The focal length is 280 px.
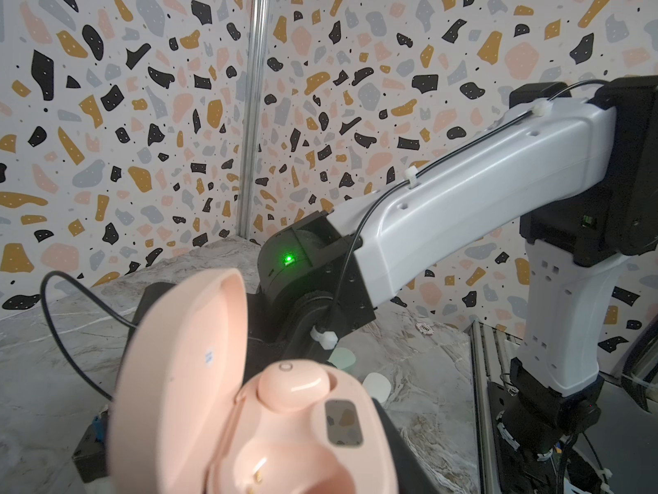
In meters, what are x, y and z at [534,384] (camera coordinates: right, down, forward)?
(0.268, 0.170, 0.383)

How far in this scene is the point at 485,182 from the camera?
190 millimetres

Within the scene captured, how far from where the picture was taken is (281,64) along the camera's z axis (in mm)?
760

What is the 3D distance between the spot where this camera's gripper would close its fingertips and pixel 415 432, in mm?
396

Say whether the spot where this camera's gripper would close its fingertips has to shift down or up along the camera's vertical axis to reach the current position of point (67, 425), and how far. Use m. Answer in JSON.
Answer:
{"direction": "down", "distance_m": 0.141}

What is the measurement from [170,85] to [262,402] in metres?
0.690

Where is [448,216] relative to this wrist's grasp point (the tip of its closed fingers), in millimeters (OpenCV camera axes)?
(88, -73, 100)

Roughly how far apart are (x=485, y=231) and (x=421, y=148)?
54.9 cm

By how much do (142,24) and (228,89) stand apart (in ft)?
0.775

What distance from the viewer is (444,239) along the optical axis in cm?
19.7

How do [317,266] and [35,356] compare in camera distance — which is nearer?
[317,266]

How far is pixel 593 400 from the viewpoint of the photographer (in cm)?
36.0

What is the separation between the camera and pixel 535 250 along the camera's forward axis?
0.988 feet

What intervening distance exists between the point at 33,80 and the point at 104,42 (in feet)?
0.418

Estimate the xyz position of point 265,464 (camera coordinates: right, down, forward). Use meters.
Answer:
(-0.015, 0.047, 0.060)

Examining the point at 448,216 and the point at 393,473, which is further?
the point at 448,216

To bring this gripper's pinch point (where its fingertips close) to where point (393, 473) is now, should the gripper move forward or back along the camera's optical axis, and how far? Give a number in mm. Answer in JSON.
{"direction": "back", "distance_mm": 30}

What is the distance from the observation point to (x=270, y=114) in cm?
80.8

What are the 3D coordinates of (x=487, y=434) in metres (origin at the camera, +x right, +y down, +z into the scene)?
(0.236, 0.264, 0.427)

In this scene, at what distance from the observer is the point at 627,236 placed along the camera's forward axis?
0.738 ft

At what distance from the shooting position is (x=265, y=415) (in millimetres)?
71

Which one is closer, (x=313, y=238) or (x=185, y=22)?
(x=313, y=238)

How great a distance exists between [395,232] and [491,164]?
0.244 feet

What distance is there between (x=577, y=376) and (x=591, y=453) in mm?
221

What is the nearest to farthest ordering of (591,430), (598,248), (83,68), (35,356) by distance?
(598,248) → (35,356) → (83,68) → (591,430)

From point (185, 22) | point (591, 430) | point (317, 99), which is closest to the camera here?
point (591, 430)

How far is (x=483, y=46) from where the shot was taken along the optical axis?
620 mm
